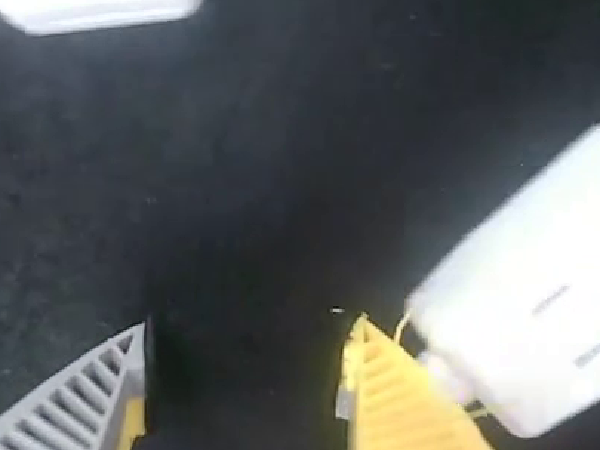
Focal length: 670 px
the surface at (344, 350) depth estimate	5 inches.
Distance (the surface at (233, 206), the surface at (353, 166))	1 inch.
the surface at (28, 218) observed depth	4 inches.
